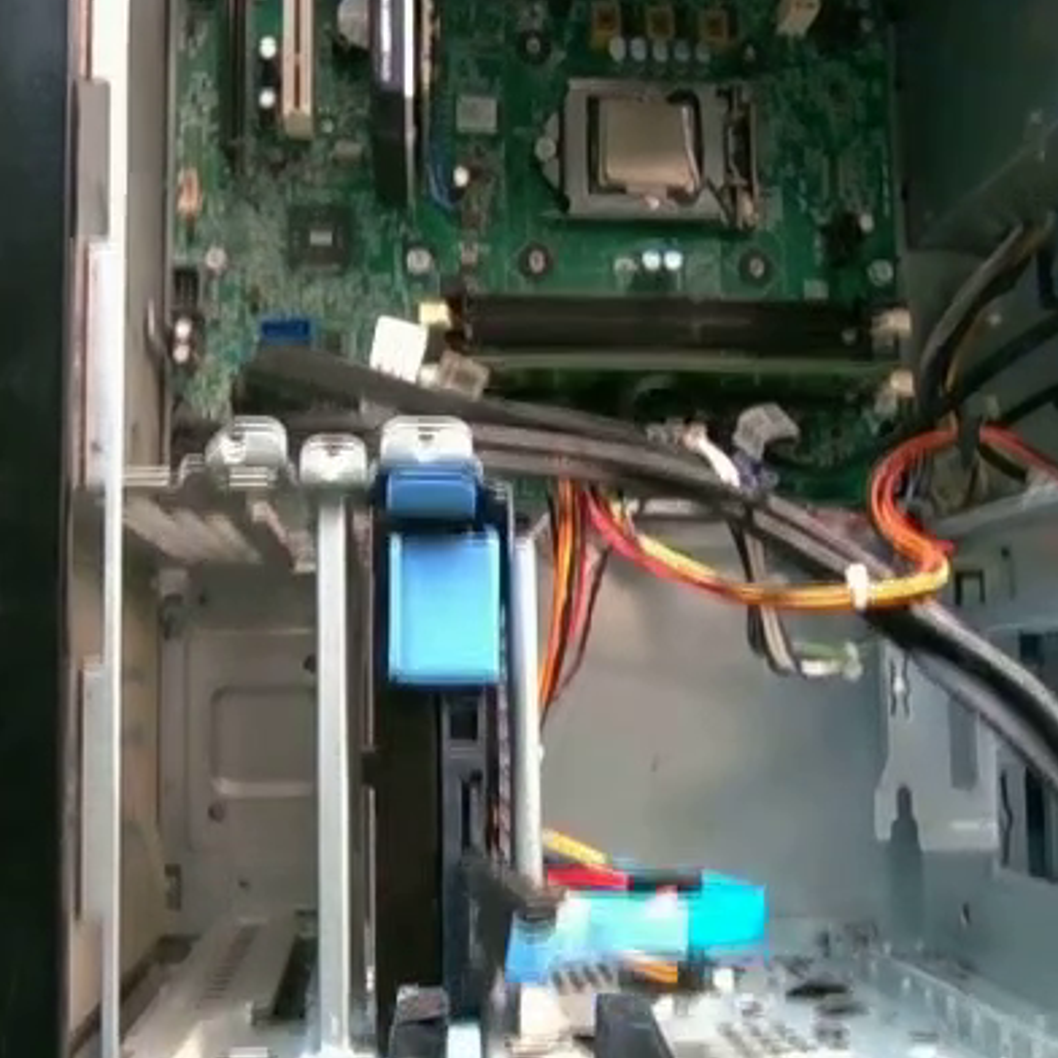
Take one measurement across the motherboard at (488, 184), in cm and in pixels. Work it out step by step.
True size ≈ 24.5 cm
Edge pixels: (168, 184), (894, 184)
Size in the image = 894 - 168 = 726 px
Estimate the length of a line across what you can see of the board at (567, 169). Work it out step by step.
True size ≈ 24.4 cm
Edge pixels: (171, 187), (891, 156)
Size in the image = sqrt((891 - 171)^2 + (187 - 156)^2) = 721 px
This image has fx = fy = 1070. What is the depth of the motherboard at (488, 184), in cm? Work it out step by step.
Distance from the camera = focal length * true size / size in the image = 1070 * 24.5 / 726 = 36.1 cm
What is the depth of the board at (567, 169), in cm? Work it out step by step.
Distance from the camera = focal length * true size / size in the image = 1070 * 24.4 / 721 = 36.2 cm
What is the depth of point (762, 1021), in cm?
28.7
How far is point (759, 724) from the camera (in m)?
0.366
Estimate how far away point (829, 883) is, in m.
0.364
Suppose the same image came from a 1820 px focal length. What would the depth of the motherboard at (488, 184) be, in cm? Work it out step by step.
Distance from the camera = focal length * true size / size in the image = 1820 * 24.5 / 726 = 61.4 cm
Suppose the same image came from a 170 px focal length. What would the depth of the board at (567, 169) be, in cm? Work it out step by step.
Distance from the camera = focal length * true size / size in the image = 170 * 24.4 / 721 = 5.8 cm
